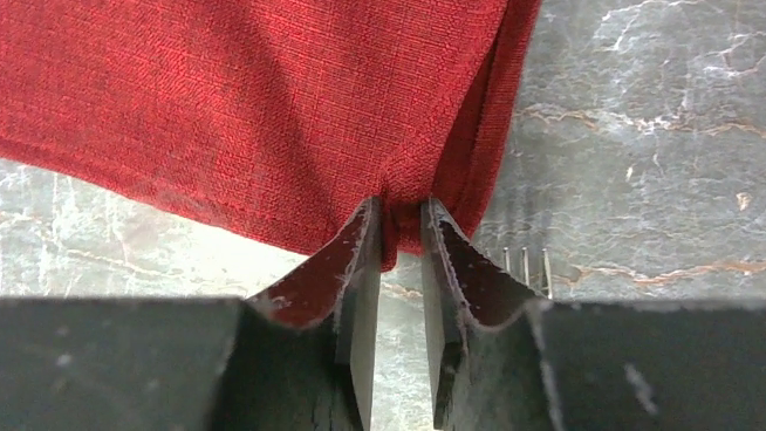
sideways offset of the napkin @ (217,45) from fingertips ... 0.055 m left
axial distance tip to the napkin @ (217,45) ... 0.038 m
